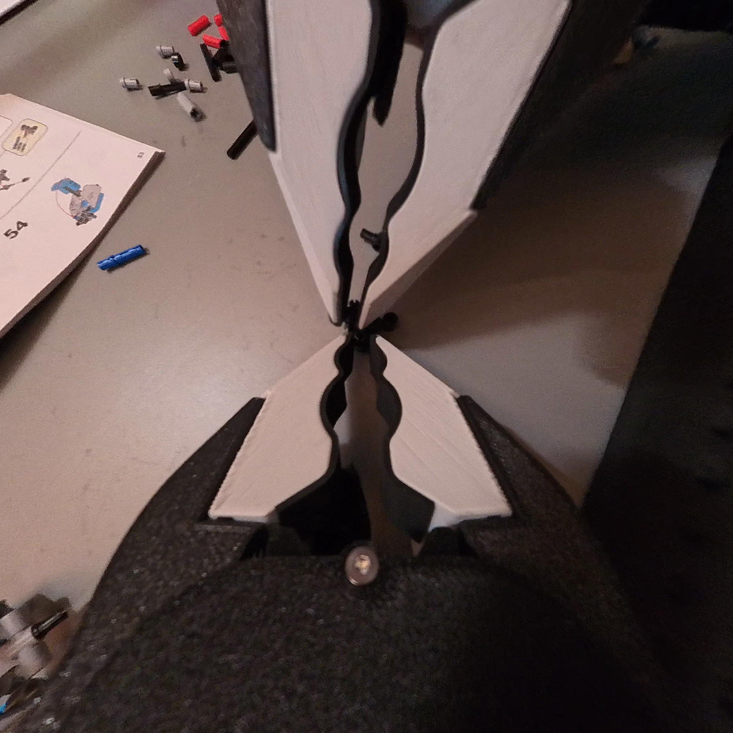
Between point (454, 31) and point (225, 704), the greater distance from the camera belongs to point (454, 31).
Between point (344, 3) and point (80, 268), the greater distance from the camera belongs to point (80, 268).
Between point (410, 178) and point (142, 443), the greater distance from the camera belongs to point (142, 443).
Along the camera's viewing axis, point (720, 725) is 10cm out.
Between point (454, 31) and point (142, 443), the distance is 19cm.
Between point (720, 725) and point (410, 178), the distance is 20cm.
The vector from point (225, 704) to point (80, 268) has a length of 22cm.
